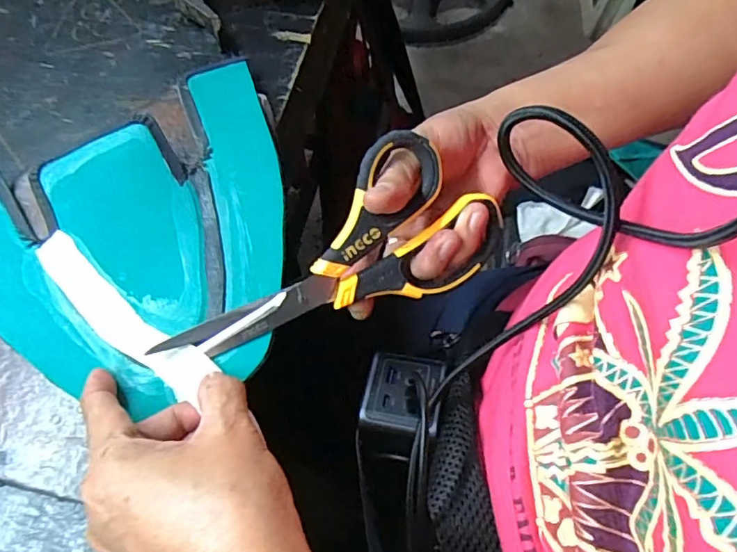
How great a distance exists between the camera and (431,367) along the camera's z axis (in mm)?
334

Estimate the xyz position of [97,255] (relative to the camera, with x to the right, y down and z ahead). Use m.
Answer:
(-0.159, -0.012, 0.309)

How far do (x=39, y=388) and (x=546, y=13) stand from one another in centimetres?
156.0

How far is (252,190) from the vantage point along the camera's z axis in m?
0.335

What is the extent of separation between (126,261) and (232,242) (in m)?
0.062

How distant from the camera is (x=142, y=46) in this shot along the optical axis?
1.405 feet

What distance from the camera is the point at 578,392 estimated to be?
8.81 inches

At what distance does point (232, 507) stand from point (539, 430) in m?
0.136

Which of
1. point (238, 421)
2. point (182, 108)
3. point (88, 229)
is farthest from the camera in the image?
point (182, 108)

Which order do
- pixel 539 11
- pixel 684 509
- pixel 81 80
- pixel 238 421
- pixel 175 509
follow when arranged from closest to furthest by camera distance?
1. pixel 684 509
2. pixel 175 509
3. pixel 238 421
4. pixel 81 80
5. pixel 539 11

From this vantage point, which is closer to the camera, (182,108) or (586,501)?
(586,501)

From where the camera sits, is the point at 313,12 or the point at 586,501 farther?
the point at 313,12

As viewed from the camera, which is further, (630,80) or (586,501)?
(630,80)

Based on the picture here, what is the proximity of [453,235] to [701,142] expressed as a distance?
12.4 centimetres

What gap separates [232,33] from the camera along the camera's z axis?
43.0cm

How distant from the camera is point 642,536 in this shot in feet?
0.635

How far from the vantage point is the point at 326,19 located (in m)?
0.466

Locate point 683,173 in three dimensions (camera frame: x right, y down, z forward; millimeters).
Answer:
(112, -37, 202)

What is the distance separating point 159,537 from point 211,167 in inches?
8.83

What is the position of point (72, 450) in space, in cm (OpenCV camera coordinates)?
(-15.1, 8.9, 26.8)

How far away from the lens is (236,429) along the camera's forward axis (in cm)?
21.8

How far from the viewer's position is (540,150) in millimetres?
341

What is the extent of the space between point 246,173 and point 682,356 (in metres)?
0.257
